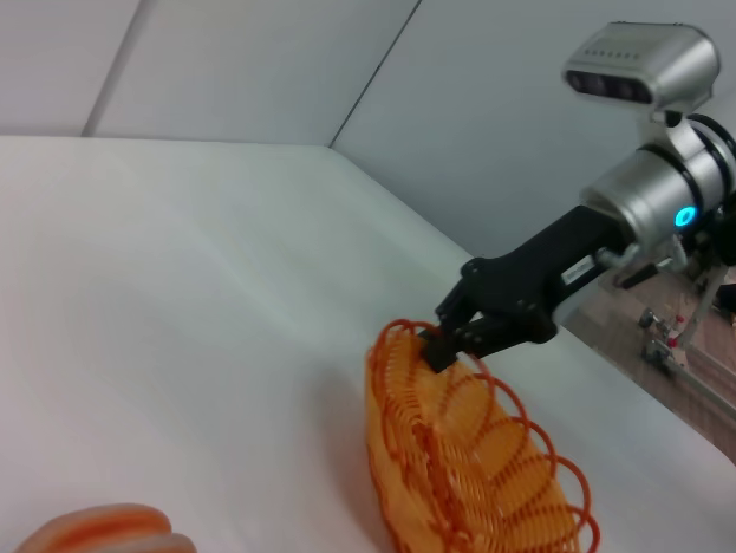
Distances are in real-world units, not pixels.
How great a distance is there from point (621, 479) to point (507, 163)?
379mm

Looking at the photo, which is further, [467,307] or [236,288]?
[236,288]

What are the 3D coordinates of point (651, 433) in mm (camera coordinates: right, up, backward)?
(263, -145, -675)

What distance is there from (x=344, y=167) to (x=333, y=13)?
0.198 m

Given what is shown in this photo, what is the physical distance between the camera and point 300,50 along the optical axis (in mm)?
677

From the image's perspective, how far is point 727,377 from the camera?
3.177 metres

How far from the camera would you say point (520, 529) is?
0.368 m

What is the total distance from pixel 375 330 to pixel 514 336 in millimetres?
168

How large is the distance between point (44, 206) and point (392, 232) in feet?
1.258

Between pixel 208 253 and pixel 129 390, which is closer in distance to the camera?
pixel 129 390

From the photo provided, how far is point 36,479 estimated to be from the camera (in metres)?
0.269

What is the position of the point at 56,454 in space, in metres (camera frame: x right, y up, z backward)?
(-0.122, -0.070, -0.283)

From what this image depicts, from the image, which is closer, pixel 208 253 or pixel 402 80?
pixel 208 253

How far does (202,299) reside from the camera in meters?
0.431

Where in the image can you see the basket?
(466, 464)

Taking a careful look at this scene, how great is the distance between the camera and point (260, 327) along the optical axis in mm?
440

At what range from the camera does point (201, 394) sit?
1.179 ft

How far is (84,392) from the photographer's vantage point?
31.7cm
